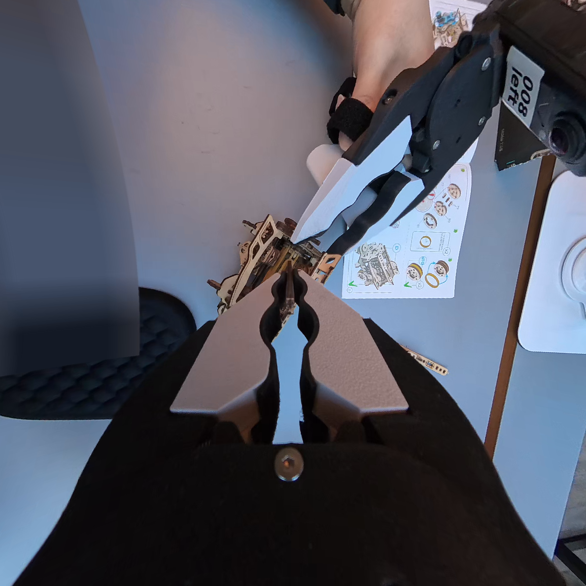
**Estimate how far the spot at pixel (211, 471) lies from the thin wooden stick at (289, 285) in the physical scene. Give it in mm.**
92 millimetres

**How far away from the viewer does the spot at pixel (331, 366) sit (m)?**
0.08 metres

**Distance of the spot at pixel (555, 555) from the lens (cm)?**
154 centimetres

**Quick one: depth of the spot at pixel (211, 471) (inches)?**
2 inches

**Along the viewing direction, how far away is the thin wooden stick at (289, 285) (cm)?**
13 centimetres

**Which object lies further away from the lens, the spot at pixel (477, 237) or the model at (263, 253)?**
the spot at pixel (477, 237)

